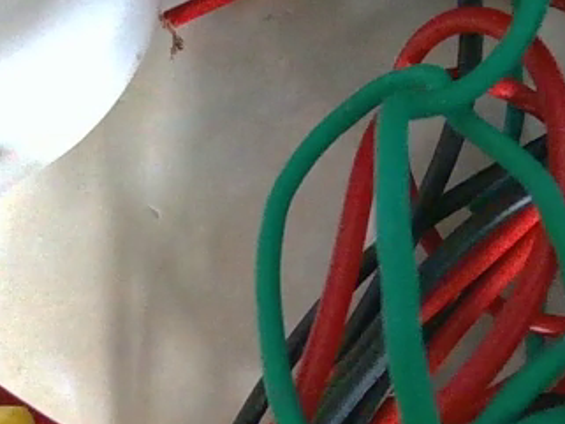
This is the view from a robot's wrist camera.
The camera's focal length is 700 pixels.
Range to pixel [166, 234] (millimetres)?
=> 117mm
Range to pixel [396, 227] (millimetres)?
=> 63mm
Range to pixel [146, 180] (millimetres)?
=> 119mm
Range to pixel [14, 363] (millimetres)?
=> 115mm
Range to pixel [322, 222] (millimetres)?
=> 115mm
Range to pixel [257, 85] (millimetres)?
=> 120mm
